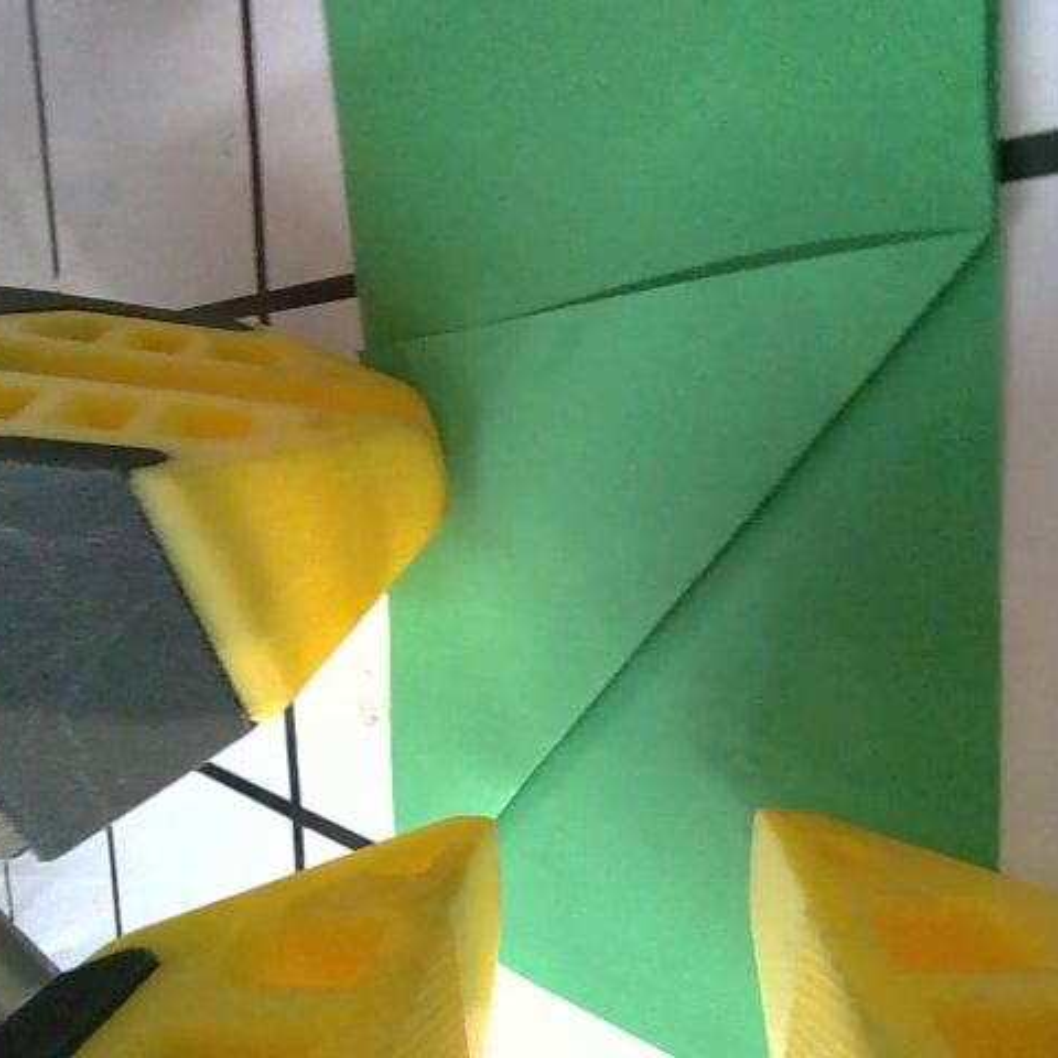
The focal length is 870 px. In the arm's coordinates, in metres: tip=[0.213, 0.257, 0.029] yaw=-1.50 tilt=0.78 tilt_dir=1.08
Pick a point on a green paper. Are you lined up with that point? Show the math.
Green paper: at (675, 247)
Where the gripper would land if lowered straight down: (723, 803)
Gap right in the picture ≈ -0.004 m
Gap up in the picture ≈ 0.067 m
Picture right, in the arm's axes = (cos(yaw), sin(yaw)) = (cos(-1.50), sin(-1.50)) = (0.071, -0.997)
Picture up, in the arm's axes = (-sin(yaw), cos(yaw)) = (0.997, 0.071)
Move = gap right · picture right + gap up · picture up = -0.004 · (0.071, -0.997) + 0.067 · (0.997, 0.071) = (0.067, 0.009) m
Goal = tip + move = (0.213, 0.257) + (0.067, 0.009) = (0.280, 0.266) m
Length of the move = √(0.067² + 0.009²) = 0.068 m
Lined up (within 0.02 m)? 0.068 ≥ 0.02, so no
